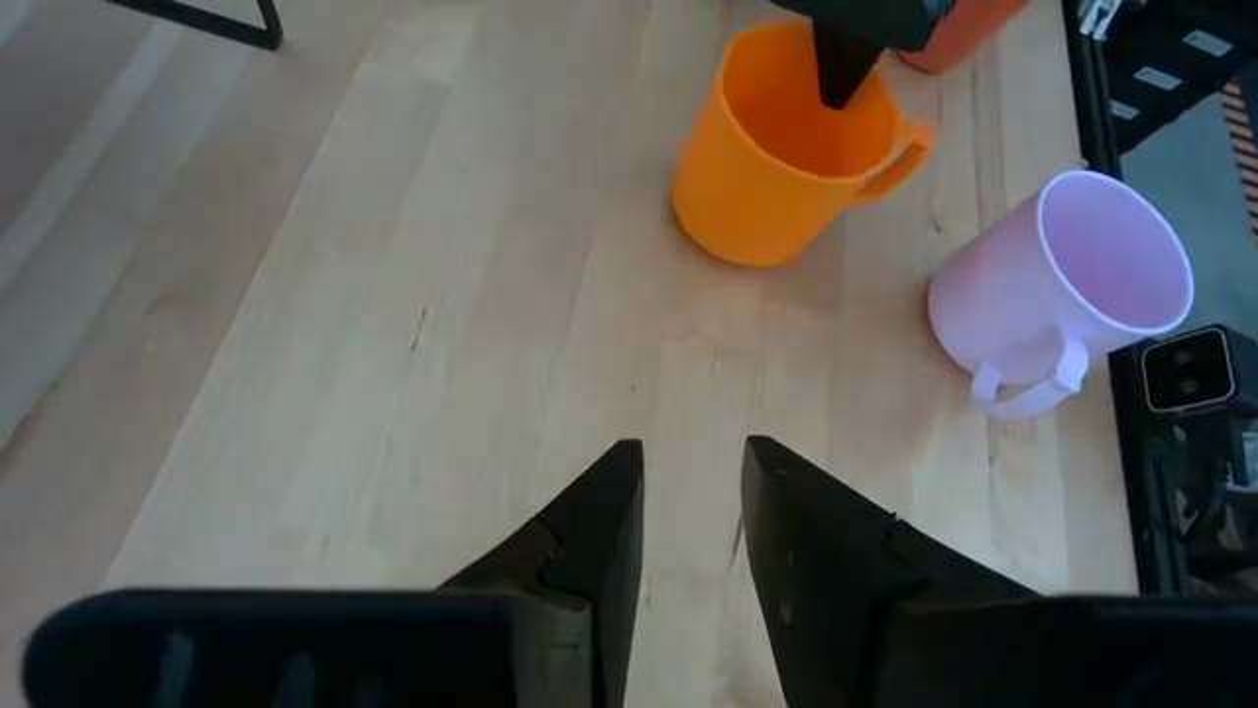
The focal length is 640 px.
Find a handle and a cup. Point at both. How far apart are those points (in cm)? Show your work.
Handle: pixel (1058, 386), depth ≈ 28.4 cm
Cup: pixel (1019, 276), depth ≈ 30.3 cm
Offset across the image ≈ 5.2 cm
Depth offset = 30.3 − 28.4 = 1.9 cm
Total distance = √(offset across the image² + depth offset²) = √(5.2² + 1.9²) = 5.5 cm
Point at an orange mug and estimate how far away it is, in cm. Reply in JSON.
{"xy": [789, 170], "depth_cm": 26.8}
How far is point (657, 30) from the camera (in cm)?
41.0
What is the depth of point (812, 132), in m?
0.320
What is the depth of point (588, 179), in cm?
35.3
